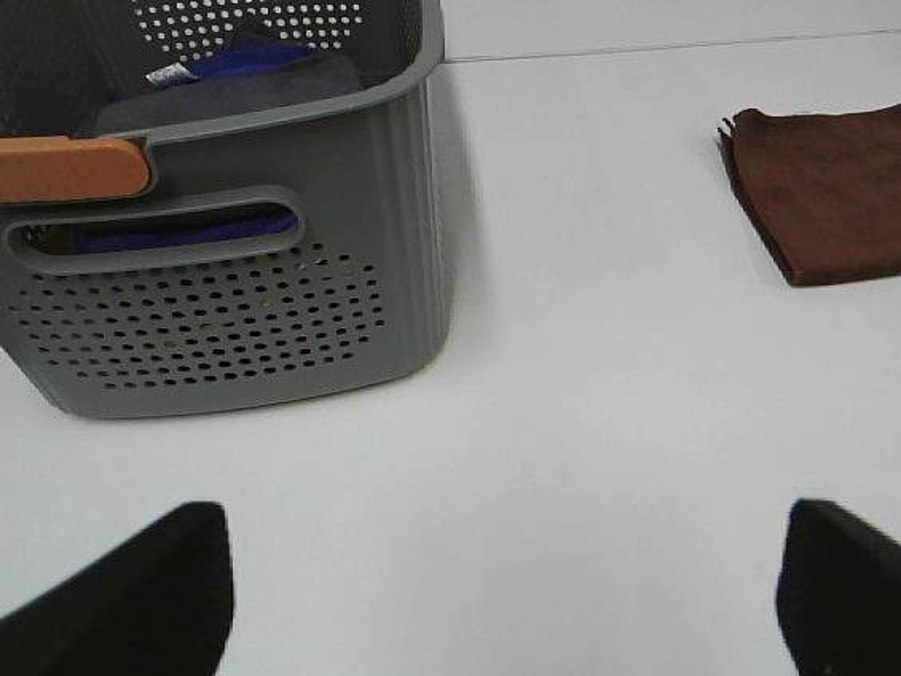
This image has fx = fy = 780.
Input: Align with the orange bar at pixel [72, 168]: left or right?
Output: Left
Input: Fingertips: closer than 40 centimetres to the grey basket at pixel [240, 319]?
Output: Yep
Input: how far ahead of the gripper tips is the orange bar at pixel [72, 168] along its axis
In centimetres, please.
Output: 19.0 centimetres
